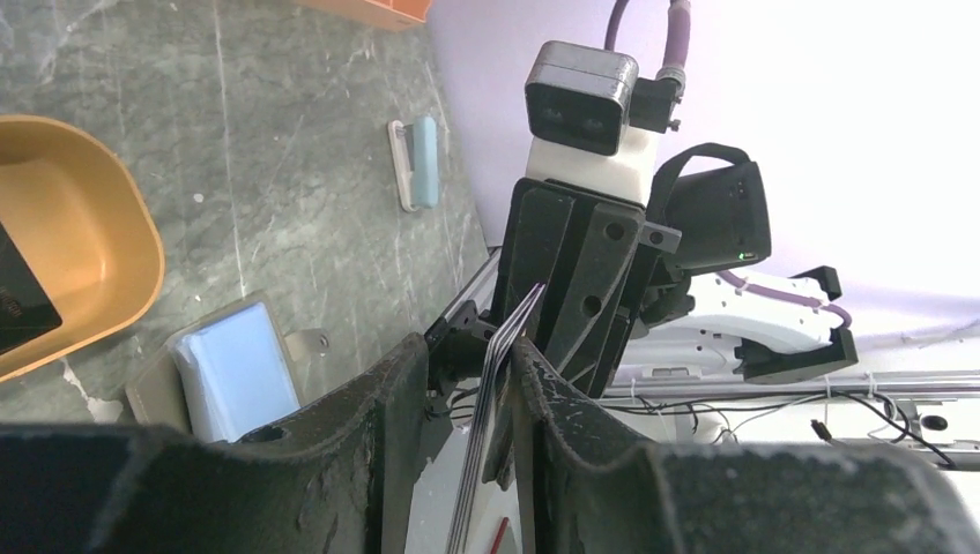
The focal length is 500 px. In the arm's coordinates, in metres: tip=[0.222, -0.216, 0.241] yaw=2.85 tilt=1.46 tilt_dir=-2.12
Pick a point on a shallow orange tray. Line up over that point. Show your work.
Shallow orange tray: pixel (76, 219)
Spot straight below the gripper: (16, 387)
Offset right in the picture ≈ -0.006 m (measured in the arm's xy plane; from this camera angle, the point appears right of the landing spot)
Offset up in the picture ≈ 0.086 m
Picture right, in the arm's axes = (cos(yaw), sin(yaw)) = (cos(2.85), sin(2.85)) = (-0.958, 0.287)
Picture up, in the arm's axes = (-sin(yaw), cos(yaw)) = (-0.287, -0.958)
Move = offset right × picture right + offset up × picture up = -0.006 × (-0.958, 0.287) + 0.086 × (-0.287, -0.958) = (-0.019, -0.084) m
New position = tip + move = (0.222, -0.216) + (-0.019, -0.084) = (0.203, -0.300) m
Distance to move = √((-0.019)² + (-0.084)²) = 0.086 m
Lined up to begin with (within 0.02 m)? 0.086 ≥ 0.02, so no
